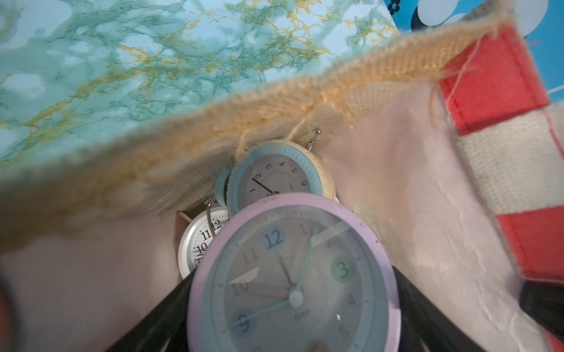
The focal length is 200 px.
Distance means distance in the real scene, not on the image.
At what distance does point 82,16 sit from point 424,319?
41.7 centimetres

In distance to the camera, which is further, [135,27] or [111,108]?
[135,27]

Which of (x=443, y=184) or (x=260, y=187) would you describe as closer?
(x=443, y=184)

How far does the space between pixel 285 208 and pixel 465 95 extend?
0.091 meters

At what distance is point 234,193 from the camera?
15.9cm

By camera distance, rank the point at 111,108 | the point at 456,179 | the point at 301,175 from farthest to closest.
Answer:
1. the point at 111,108
2. the point at 301,175
3. the point at 456,179

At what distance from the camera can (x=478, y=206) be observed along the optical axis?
0.313ft

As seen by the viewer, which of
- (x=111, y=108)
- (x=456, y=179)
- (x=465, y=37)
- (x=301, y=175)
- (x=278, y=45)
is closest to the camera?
(x=465, y=37)

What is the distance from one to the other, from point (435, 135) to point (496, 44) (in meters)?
0.037

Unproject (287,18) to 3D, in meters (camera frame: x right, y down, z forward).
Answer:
(-0.006, -0.242, 0.347)

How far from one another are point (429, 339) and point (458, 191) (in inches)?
2.60

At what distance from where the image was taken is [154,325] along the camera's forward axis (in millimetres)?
62

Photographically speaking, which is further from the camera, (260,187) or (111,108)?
(111,108)

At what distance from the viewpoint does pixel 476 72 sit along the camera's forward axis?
81 mm

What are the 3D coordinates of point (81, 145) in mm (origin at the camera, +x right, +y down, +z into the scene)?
(-234, -21, 221)

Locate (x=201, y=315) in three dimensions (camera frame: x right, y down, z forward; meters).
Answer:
(-0.035, 0.055, 0.077)

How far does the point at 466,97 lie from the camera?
85mm

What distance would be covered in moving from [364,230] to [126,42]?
34.6 cm

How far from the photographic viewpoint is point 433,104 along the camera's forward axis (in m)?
0.093

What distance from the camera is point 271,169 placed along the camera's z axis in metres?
0.159

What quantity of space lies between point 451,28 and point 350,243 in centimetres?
8.6

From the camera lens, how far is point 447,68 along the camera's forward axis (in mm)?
84

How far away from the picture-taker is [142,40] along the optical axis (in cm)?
26.2
